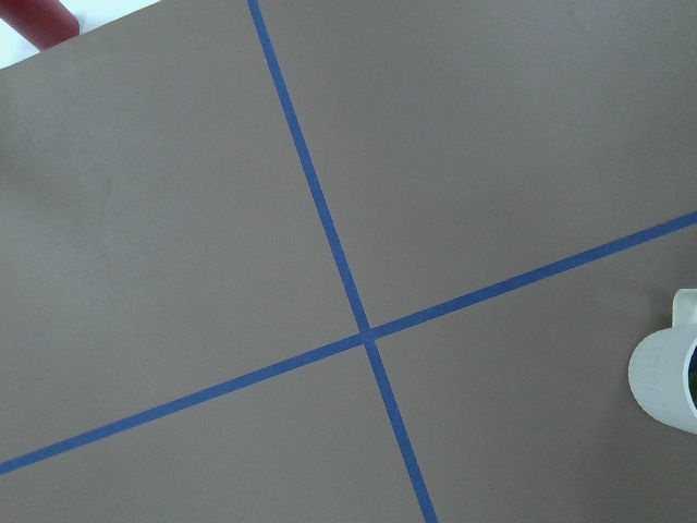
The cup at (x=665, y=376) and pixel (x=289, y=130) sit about 369 millimetres from each other.
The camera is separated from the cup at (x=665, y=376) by 340 millimetres.
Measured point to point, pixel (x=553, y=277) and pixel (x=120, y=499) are 421 millimetres apart.
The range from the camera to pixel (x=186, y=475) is 438 millimetres.
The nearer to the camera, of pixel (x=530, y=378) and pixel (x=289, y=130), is pixel (x=530, y=378).
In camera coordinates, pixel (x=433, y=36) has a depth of 485 millimetres.
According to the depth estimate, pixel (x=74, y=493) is 448 millimetres from the camera.
